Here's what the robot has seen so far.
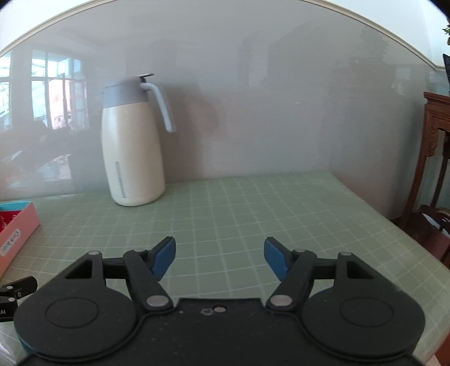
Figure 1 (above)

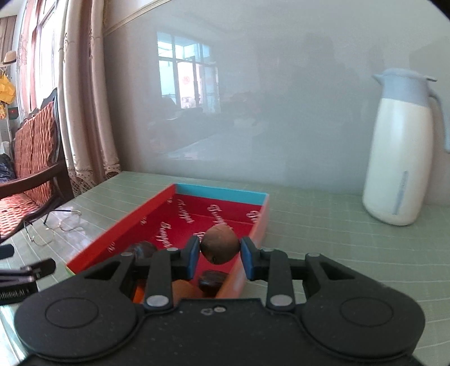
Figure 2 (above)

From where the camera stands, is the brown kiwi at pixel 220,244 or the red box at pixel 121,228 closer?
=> The brown kiwi.
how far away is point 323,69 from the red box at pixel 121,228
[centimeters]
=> 47 cm.
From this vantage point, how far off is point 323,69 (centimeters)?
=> 34 cm.
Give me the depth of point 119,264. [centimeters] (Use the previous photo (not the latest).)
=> 8 cm.
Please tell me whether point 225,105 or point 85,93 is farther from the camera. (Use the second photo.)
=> Point 85,93.
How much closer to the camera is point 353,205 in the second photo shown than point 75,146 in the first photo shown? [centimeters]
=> 11 cm.
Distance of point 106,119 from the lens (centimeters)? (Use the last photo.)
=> 60 cm.
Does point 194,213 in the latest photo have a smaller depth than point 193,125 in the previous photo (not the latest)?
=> Yes.
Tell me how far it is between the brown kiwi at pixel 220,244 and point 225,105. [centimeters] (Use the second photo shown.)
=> 43 cm.
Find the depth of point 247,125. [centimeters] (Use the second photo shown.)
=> 47 cm.
